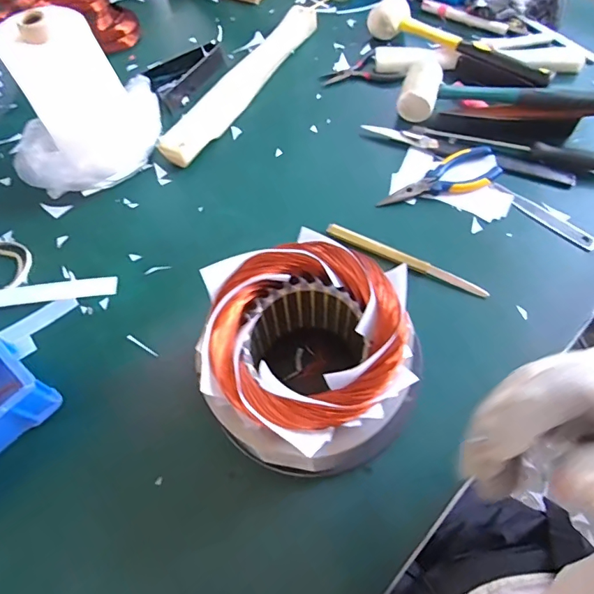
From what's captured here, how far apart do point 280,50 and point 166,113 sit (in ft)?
0.664

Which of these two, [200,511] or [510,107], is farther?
[510,107]

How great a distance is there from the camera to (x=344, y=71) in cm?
61.5

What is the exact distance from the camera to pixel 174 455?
0.414 metres

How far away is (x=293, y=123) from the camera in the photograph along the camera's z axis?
1.892ft

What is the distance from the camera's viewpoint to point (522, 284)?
45.2 cm

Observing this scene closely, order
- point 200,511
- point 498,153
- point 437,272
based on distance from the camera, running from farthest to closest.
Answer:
1. point 498,153
2. point 437,272
3. point 200,511

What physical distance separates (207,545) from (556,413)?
1.071 feet

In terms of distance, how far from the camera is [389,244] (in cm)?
47.9

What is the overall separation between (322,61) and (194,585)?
0.645 meters

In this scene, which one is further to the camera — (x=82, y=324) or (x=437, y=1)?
(x=437, y=1)

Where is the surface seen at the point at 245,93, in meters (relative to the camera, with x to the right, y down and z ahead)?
(-0.070, -0.285, 0.602)

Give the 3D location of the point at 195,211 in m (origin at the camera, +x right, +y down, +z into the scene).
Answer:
(-0.117, -0.103, 0.528)

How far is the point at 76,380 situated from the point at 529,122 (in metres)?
0.602

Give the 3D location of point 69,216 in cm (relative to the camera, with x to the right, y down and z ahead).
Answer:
(-26.0, -9.6, 53.6)

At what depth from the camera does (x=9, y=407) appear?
1.258 feet

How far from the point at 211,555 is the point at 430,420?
0.219m

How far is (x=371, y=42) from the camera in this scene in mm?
661

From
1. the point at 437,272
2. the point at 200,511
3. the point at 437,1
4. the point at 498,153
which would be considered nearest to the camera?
the point at 200,511

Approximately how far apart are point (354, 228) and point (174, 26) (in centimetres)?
50.3

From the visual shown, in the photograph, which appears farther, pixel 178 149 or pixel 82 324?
pixel 178 149

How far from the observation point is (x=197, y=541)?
393mm

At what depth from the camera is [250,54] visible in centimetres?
63.8
